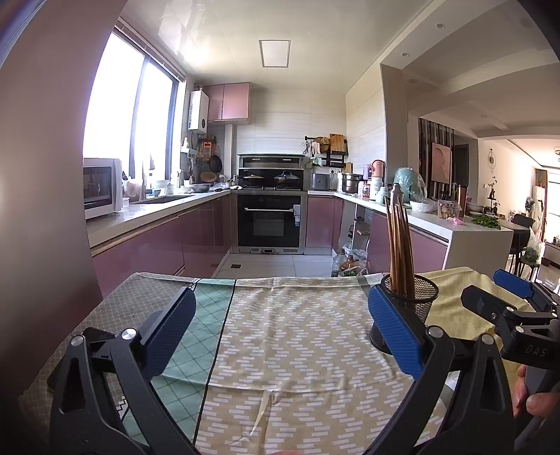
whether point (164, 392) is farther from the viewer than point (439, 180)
nope
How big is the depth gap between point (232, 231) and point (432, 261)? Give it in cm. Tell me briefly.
Around 181 centimetres deeper.
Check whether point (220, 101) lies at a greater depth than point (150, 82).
yep
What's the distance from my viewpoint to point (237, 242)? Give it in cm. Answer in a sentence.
I'd estimate 262 centimetres.
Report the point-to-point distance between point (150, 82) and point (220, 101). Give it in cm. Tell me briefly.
113 centimetres or so.
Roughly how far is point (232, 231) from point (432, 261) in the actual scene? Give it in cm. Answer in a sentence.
It comes to 220 centimetres.
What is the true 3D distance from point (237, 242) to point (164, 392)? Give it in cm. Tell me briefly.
Roughly 248 centimetres in a straight line.
